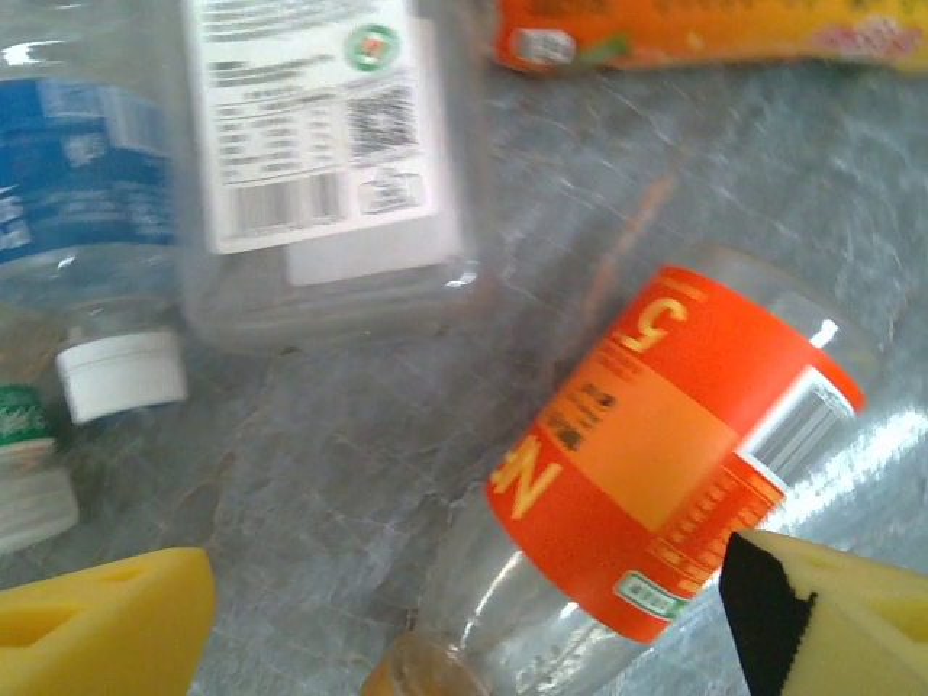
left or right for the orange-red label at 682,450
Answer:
Pretty sure it's right.
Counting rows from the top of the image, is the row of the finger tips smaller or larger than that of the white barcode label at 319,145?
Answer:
The row number is larger for the finger tips.
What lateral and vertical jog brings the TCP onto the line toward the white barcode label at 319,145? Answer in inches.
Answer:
Move 1.5 inches to the left and 2.2 inches up.
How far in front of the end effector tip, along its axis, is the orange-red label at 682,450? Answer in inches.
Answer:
1.3 inches in the pointing direction.
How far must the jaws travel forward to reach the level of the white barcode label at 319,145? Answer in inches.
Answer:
3.3 inches.
